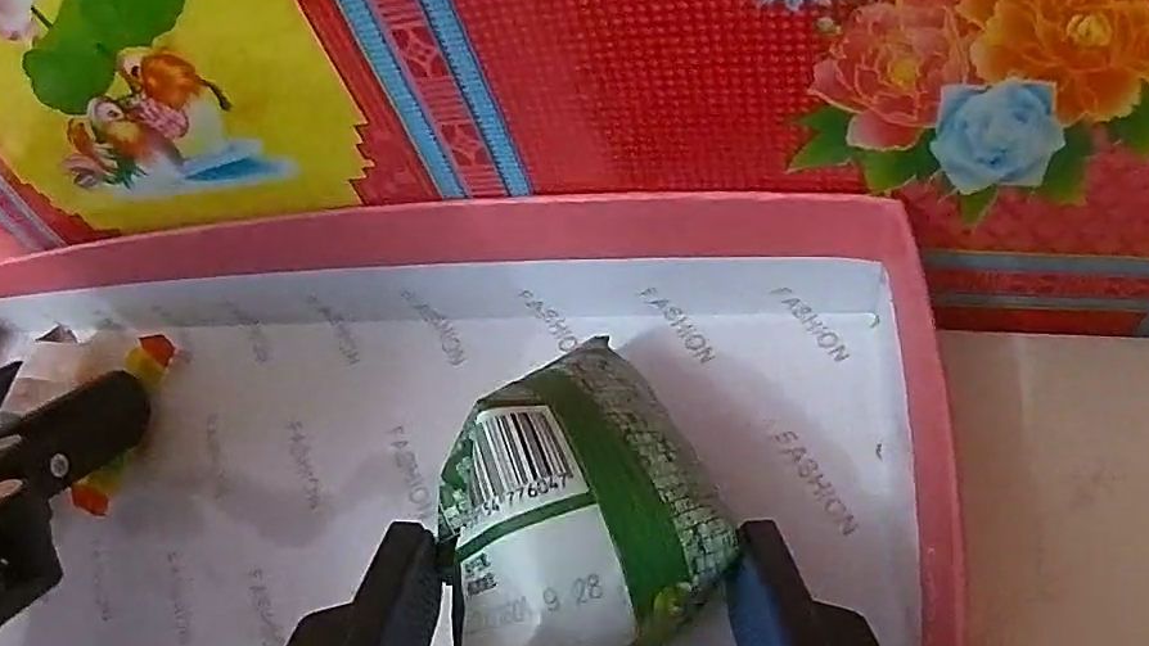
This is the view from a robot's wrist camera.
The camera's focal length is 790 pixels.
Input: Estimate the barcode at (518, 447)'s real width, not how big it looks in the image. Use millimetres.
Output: 14 millimeters.
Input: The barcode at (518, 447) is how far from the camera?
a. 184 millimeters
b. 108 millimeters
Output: b
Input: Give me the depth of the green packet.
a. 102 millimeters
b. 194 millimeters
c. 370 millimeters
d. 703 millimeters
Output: a
